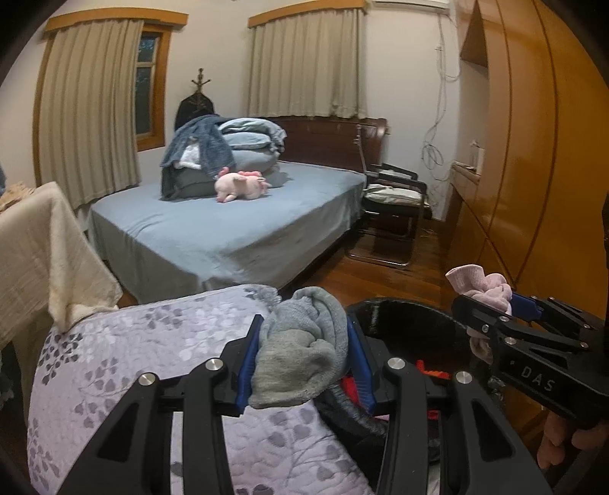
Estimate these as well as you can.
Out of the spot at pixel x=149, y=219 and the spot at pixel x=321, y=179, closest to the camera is the spot at pixel x=149, y=219.
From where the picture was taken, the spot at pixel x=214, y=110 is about 240.2cm away.
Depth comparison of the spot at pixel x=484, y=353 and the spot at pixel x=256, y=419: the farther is the spot at pixel x=256, y=419.
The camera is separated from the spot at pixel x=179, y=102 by 203.4cm.
